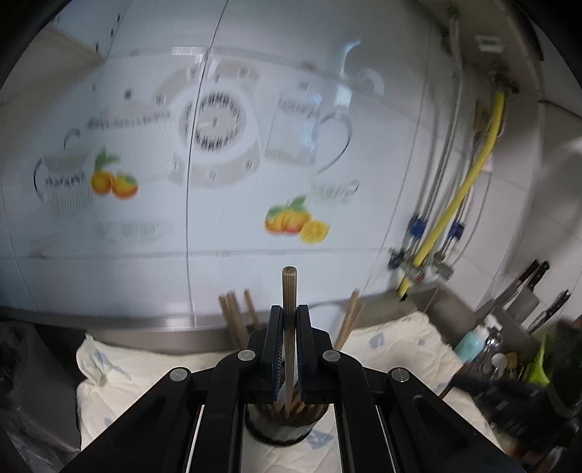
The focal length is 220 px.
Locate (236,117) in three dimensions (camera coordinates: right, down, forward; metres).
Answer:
(-0.058, -0.144, 0.203)

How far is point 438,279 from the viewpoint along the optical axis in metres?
0.573

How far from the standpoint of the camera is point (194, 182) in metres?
0.222

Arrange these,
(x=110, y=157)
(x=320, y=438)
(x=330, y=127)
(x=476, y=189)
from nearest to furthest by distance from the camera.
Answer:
(x=110, y=157)
(x=330, y=127)
(x=320, y=438)
(x=476, y=189)

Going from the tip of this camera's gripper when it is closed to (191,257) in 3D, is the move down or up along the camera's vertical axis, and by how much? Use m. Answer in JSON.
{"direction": "up", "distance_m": 0.029}

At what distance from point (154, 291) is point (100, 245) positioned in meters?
0.101

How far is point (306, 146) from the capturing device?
0.248 meters

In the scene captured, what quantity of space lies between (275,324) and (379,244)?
1.098 feet

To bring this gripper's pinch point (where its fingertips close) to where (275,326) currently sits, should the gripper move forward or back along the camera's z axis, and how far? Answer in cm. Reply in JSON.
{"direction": "back", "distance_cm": 2.8}

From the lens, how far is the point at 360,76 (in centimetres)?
21.6

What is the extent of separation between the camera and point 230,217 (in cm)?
26.2

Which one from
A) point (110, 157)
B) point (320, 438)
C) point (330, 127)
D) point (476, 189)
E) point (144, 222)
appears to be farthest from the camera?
point (476, 189)

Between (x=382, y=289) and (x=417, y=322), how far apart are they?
184mm

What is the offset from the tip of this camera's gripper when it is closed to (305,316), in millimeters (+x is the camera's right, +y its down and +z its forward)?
(7, -2, -20)

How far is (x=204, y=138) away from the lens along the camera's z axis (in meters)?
0.202

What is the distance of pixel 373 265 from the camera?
0.414 metres

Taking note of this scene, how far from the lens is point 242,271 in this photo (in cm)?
30.7

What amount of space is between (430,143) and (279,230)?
314 millimetres

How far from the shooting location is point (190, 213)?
0.238 m

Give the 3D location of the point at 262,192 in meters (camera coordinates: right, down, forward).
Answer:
(-0.035, -0.072, 0.260)

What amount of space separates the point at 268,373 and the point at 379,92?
340 millimetres

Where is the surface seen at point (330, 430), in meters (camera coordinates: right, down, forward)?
(0.064, 0.294, 0.282)

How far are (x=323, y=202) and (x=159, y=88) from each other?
0.252 m

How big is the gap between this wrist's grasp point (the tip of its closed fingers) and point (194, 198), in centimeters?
17.8

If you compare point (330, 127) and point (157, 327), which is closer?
point (330, 127)

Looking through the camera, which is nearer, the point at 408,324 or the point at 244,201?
the point at 244,201
